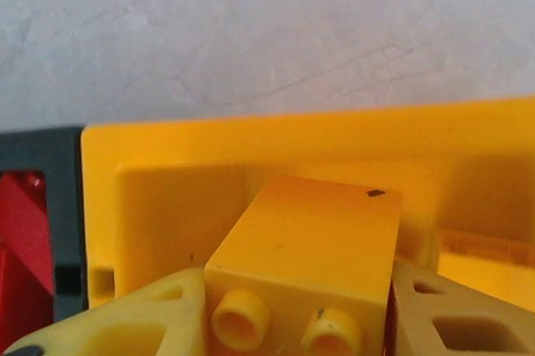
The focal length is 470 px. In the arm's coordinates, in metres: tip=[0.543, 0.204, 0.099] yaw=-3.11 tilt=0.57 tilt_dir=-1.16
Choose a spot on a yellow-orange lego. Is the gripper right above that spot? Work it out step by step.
Yellow-orange lego: at (298, 278)
Going straight down, the gripper lands at: (298, 295)
Offset right in the picture ~ 0.003 m
Offset up in the picture ~ 0.008 m
Picture right, in the arm's axes = (cos(yaw), sin(yaw)) = (cos(-3.11), sin(-3.11)) = (-1.000, -0.032)
Picture up, in the arm's axes = (-sin(yaw), cos(yaw)) = (0.032, -1.000)
Move = offset right * picture right + offset up * picture up = 0.003 * (-1.000, -0.032) + 0.008 * (0.032, -1.000) = (-0.003, -0.008) m
New position = tip + move = (0.543, 0.204) + (-0.003, -0.008) = (0.540, 0.196) m
Length of the move = sqrt((-0.003)**2 + (-0.008)**2) = 0.009 m
Lined up (within 0.02 m)? 0.009 < 0.02, so yes
